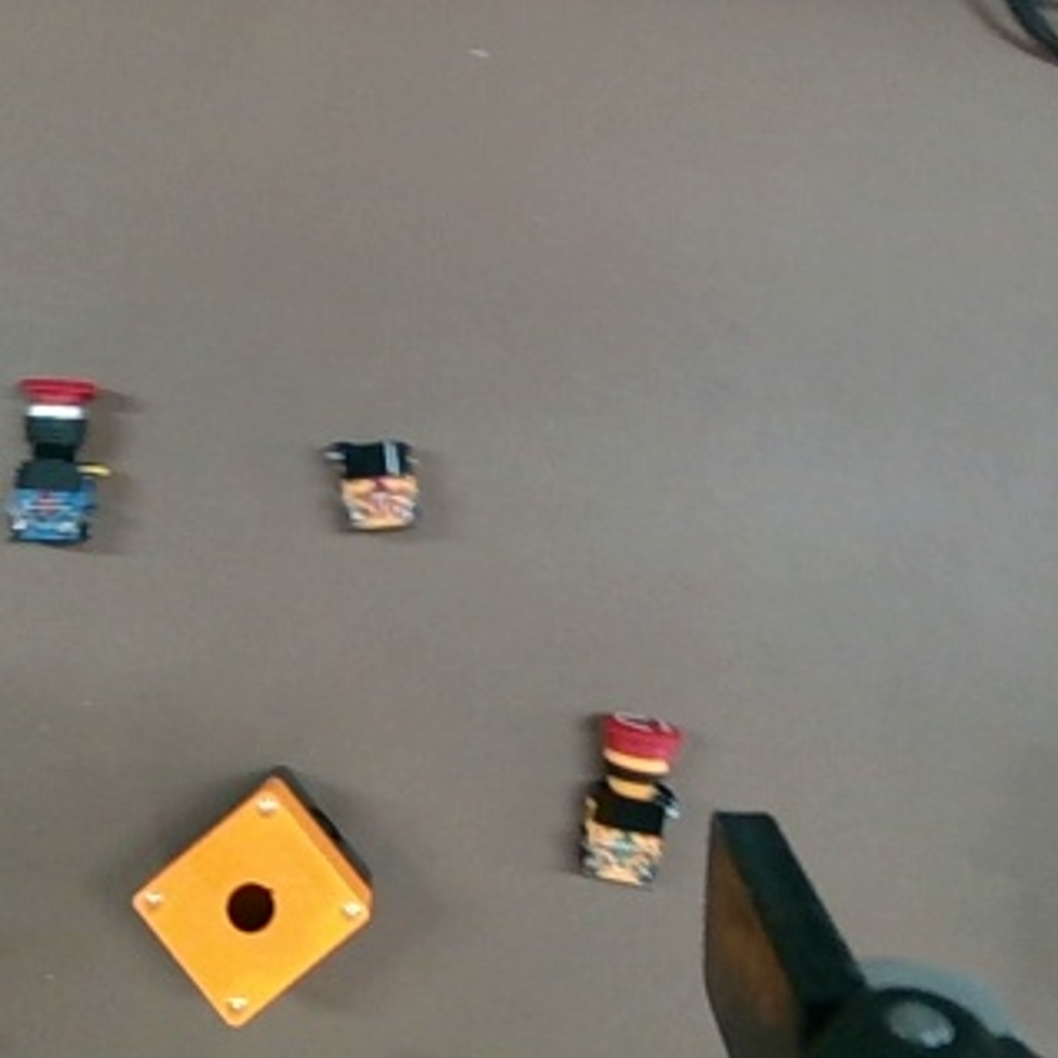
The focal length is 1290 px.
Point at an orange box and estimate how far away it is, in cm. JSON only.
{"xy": [261, 899], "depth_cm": 56.5}
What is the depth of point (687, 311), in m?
0.650
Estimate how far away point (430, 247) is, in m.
0.651
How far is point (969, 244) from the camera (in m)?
0.654
